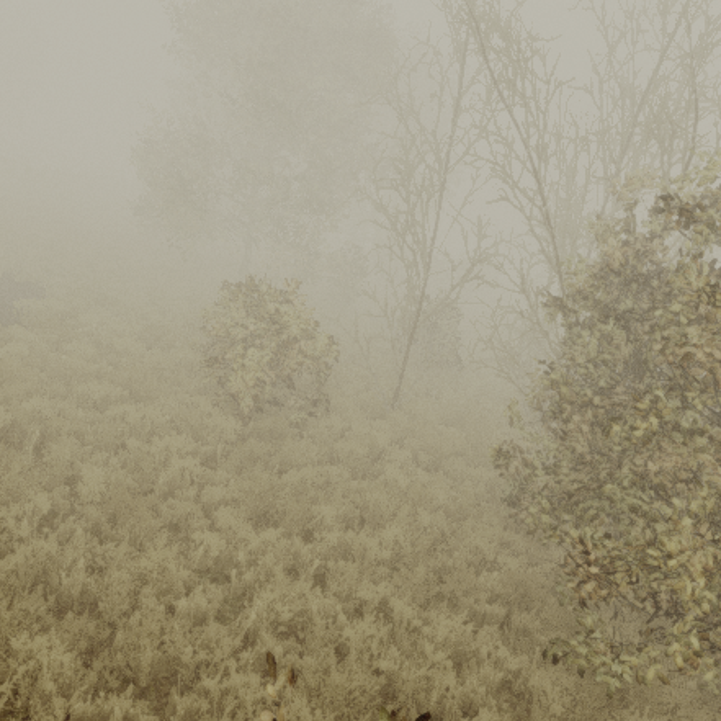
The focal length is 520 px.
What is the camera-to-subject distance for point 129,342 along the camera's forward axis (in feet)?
40.5

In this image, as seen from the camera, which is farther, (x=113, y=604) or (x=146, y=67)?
(x=146, y=67)

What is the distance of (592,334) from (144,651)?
21.0 ft

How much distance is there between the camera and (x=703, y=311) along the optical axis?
209 inches

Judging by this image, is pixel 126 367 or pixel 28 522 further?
pixel 126 367

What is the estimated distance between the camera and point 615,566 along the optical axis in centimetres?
560

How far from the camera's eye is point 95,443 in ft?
29.1

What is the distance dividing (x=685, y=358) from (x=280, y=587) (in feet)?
16.3

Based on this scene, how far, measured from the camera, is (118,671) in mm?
5394

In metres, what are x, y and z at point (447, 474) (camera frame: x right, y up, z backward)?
(1.86, -2.34, -11.10)

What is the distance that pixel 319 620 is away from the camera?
605cm

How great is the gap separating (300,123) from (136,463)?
17307 mm

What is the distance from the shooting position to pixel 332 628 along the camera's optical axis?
622cm

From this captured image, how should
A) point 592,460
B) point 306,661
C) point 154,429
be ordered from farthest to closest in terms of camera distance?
point 154,429 > point 592,460 > point 306,661

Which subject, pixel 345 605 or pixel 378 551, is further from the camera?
pixel 378 551

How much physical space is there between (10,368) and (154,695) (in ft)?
21.4

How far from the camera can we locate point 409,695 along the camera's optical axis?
540 cm

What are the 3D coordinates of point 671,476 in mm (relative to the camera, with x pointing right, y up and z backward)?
(3970, -1460, -6497)

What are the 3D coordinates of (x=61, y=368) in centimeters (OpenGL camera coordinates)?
(-577, -9, -1090)

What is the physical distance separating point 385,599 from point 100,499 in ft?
12.9

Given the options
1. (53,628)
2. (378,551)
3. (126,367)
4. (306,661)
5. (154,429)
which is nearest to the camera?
(53,628)
